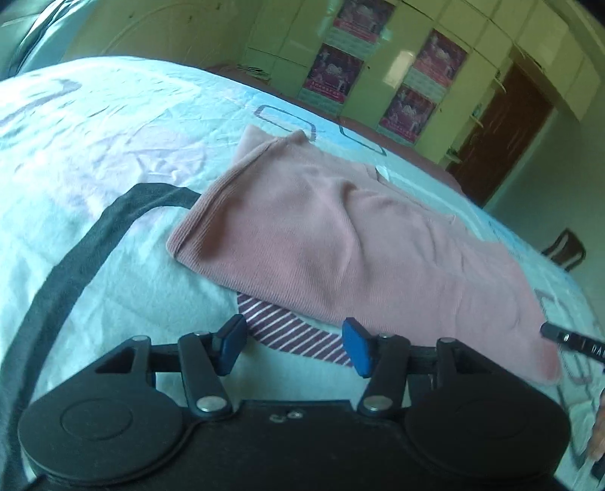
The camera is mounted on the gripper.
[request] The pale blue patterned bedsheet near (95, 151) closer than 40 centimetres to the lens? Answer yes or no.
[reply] yes
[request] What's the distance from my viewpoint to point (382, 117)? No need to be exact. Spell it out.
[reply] two hundred twenty-five centimetres
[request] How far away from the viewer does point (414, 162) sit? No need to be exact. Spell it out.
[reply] one hundred sixty-five centimetres
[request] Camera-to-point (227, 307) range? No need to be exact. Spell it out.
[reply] sixteen centimetres
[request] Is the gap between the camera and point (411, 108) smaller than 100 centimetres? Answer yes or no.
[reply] no
